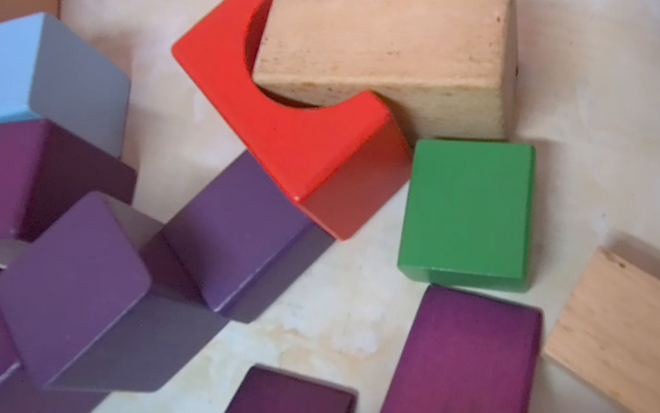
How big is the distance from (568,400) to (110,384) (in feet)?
0.343

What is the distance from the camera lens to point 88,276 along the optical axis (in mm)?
115

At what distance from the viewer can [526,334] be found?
9.6cm

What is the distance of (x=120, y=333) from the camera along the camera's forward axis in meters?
0.112

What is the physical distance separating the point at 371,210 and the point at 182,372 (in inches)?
2.48

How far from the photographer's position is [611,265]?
0.087 m

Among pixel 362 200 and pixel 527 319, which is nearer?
pixel 527 319

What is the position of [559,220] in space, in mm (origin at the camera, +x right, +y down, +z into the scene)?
(57, 3, 107)

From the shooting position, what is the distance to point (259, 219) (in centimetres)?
12.2

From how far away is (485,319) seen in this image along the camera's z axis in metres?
0.101

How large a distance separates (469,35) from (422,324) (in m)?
0.062

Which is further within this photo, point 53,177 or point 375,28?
point 53,177

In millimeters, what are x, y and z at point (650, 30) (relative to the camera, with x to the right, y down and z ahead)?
(88, -46, 115)

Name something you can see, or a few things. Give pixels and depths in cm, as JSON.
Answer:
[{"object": "purple brick", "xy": [447, 382], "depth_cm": 9.6}]

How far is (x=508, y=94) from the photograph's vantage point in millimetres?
108

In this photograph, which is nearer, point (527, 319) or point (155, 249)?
point (527, 319)

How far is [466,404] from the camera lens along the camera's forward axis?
9.2 cm

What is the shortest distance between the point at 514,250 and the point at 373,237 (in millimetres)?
41
